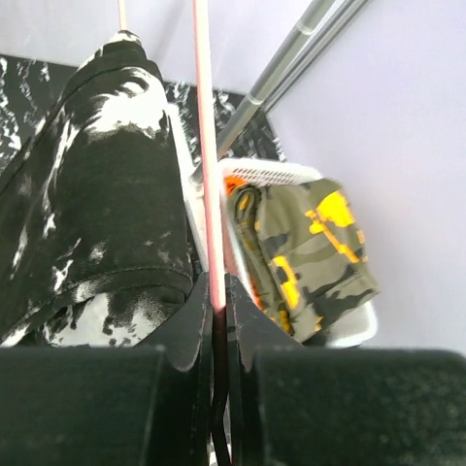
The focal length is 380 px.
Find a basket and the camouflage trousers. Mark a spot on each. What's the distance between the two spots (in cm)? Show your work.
Basket: pixel (357, 325), depth ≈ 68.0 cm
Camouflage trousers: pixel (301, 240), depth ≈ 69.8 cm
Offset in the image plane ≈ 18.3 cm
Depth offset = 69.8 − 68.0 = 1.8 cm
Straight-line distance = √(offset in the image plane² + depth offset²) = √(18.3² + 1.8²) = 18.4 cm
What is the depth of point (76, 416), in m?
0.031
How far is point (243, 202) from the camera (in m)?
0.608
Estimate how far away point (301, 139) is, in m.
0.910
